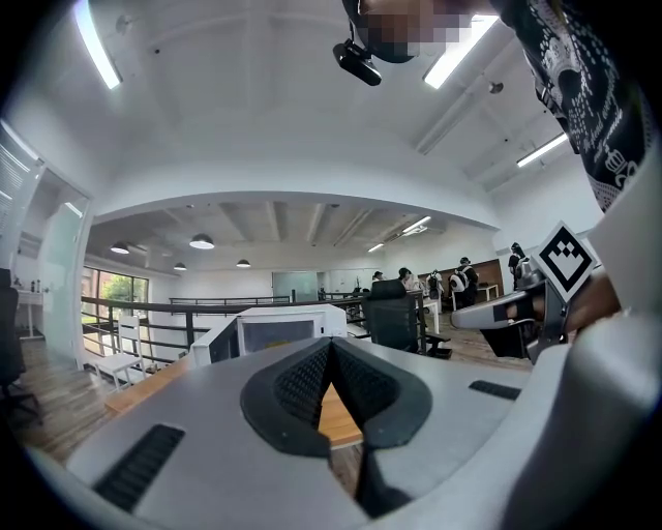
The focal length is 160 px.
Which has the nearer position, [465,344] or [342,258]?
[465,344]

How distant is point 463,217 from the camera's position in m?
2.259

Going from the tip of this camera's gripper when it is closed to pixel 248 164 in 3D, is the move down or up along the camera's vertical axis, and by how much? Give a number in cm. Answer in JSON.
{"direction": "up", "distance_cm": 118.3}

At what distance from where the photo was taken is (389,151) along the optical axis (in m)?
2.094

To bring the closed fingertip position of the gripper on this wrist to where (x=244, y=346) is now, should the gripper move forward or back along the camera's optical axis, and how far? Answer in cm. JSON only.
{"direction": "forward", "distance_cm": 40.9}

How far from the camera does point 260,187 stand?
4.860 feet

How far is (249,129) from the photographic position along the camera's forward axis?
5.264 feet

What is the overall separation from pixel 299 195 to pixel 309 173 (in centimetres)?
31.5

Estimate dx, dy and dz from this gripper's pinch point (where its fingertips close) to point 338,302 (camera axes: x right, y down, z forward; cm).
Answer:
(7.6, 35.2, 139.2)

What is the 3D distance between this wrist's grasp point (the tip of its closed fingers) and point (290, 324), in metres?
0.736

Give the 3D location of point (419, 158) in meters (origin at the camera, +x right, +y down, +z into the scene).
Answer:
(1.587, -1.830, 2.257)

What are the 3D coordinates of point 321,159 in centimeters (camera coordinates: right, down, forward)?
(-11.2, -127.4, 174.9)

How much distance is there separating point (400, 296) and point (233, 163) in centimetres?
233.0

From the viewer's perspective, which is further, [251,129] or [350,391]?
[251,129]

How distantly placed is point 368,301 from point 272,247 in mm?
5120

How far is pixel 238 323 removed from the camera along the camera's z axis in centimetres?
50.5

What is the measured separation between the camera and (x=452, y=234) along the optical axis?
433.4 cm

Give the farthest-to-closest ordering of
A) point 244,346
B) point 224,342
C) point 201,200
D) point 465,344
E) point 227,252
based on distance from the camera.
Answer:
point 227,252, point 465,344, point 201,200, point 244,346, point 224,342

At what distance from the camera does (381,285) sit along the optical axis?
4.622 feet

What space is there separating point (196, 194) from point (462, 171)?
4874mm

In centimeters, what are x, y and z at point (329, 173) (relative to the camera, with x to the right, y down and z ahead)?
(-0.9, -106.3, 173.0)

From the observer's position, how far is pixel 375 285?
4.626ft

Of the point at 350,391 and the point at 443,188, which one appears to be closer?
the point at 350,391

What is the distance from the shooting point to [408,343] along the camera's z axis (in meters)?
1.233

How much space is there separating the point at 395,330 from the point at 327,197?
1.557m

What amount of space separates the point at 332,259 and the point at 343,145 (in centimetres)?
445.7

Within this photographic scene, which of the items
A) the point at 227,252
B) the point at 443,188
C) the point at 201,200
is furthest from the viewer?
the point at 227,252
